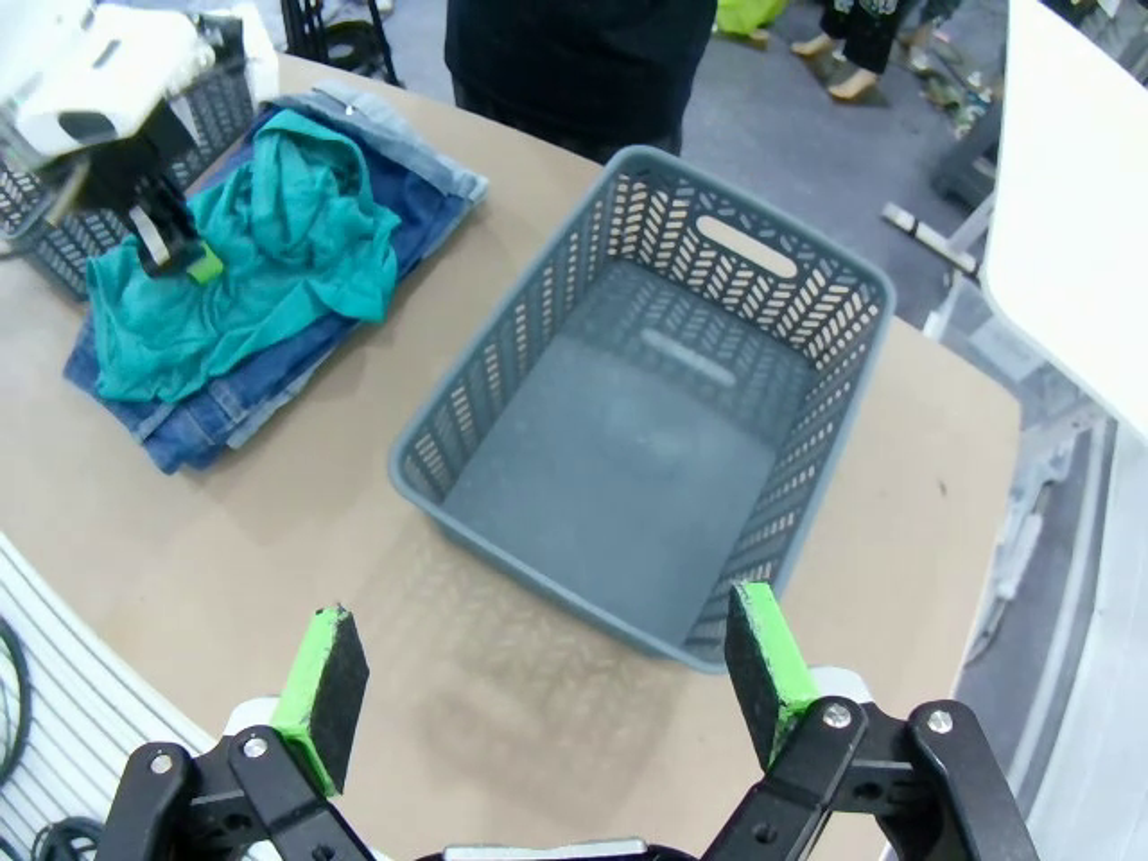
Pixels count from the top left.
Tell me how wide the grey basket at pixel (x=632, y=443) is. (in inches) Leave out the unit.
=> 8.7
Which of the two, the teal-green garment at pixel (x=296, y=232) or the jeans at pixel (x=427, y=189), is further from the camera?
=> jeans
distance from camera to the grey basket at pixel (x=632, y=443)? (in inches) Leave out the unit.
=> 19.3
Find the real distance, not the image one, between the teal-green garment at pixel (x=296, y=232) and the jeans at pixel (x=427, y=189). (in inches) Leave out the unit.
=> 4.6
